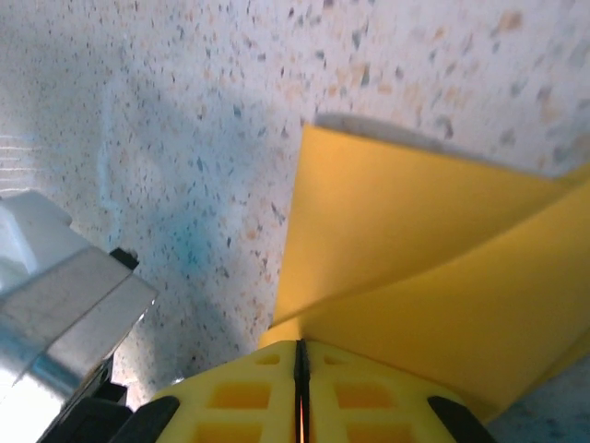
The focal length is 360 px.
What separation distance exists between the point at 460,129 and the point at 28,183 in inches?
13.29

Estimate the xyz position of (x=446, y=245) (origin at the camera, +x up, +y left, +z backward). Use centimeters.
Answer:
(-0.4, -2.9, -7.0)

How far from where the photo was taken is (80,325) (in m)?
0.078

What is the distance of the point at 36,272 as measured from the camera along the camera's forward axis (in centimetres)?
8.0

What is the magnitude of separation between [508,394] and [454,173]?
0.042 meters

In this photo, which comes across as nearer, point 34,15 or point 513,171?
point 513,171

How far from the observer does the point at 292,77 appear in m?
0.094

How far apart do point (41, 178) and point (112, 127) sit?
0.137 metres

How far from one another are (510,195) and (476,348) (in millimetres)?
29

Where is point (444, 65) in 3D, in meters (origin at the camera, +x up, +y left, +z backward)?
(0.031, -0.028, -0.069)

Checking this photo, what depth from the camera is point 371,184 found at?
80mm

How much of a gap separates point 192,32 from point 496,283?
0.384ft

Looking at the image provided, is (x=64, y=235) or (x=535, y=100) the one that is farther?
(x=64, y=235)

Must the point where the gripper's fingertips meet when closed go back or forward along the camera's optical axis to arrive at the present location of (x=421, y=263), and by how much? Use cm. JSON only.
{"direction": "back", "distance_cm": 1.9}

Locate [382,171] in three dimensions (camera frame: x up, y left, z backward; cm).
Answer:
(1.2, -1.8, -7.8)

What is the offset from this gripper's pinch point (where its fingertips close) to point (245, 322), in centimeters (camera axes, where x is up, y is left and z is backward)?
(0.2, 1.9, -2.9)

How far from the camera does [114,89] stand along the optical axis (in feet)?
0.538

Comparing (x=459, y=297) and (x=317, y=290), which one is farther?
(x=317, y=290)

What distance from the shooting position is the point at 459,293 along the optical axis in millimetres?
68

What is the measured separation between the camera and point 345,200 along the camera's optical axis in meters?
0.085

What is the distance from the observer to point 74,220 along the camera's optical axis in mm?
228

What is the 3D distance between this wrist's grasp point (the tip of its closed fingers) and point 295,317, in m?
0.011

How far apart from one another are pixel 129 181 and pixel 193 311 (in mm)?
69

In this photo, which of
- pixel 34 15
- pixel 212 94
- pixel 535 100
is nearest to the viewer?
pixel 535 100

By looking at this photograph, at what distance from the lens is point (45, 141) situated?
24.7 centimetres

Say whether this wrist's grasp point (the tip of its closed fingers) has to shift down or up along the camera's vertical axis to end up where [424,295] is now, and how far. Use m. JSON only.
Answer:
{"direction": "up", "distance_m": 0.021}

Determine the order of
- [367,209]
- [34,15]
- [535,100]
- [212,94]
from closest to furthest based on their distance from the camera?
[535,100], [367,209], [212,94], [34,15]
